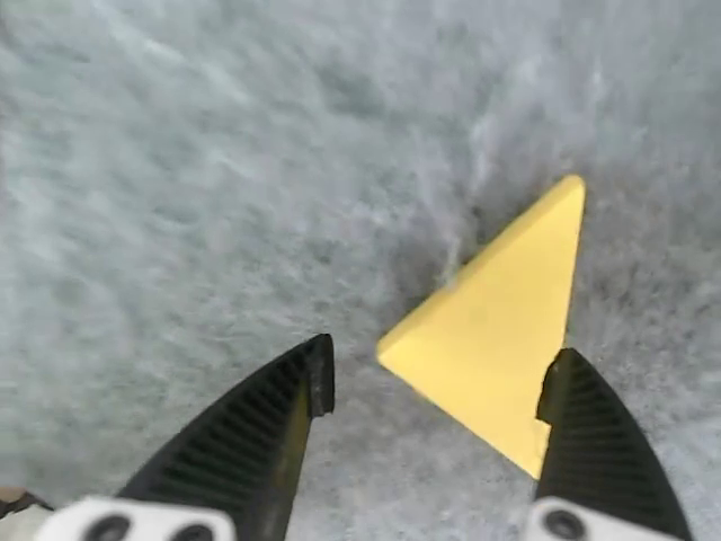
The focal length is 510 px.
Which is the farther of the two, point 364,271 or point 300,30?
point 364,271

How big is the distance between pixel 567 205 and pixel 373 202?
0.047 m

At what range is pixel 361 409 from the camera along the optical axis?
0.537 feet

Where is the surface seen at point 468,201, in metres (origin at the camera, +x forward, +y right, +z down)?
(0.129, 0.025, -0.018)

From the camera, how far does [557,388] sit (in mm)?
108

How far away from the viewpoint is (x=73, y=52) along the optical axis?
11.9cm

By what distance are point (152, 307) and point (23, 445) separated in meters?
0.084

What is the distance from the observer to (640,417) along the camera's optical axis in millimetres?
158

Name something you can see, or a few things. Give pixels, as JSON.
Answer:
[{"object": "yellow triangle", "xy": [501, 337]}]

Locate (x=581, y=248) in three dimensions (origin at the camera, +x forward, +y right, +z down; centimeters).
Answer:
(13.4, 5.5, -0.6)

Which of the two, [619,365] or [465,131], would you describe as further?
[619,365]

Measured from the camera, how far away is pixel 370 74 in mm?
117

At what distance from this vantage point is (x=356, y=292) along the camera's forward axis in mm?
144

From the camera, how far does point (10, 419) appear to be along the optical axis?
0.176 m

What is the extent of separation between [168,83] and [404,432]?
12.3cm

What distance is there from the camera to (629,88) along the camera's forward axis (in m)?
0.115
